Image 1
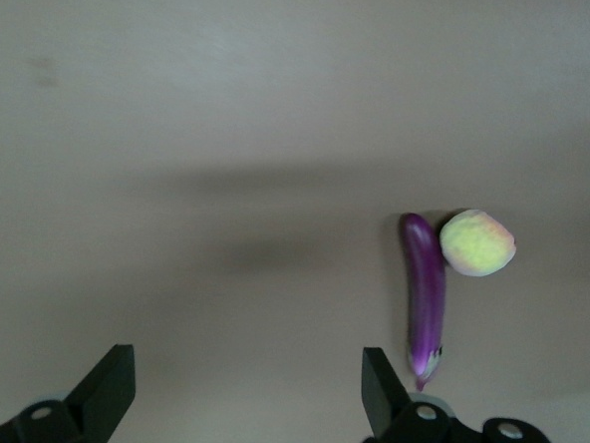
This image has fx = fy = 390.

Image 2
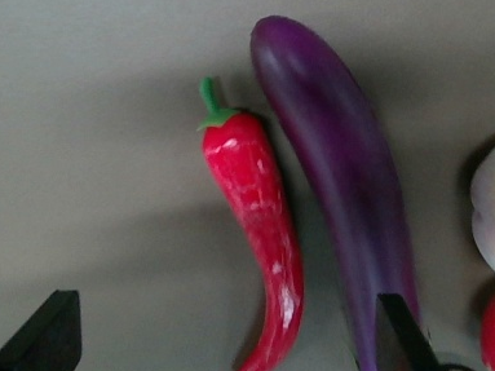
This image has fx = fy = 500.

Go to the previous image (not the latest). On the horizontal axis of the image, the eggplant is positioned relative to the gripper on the right.
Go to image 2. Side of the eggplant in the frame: right.
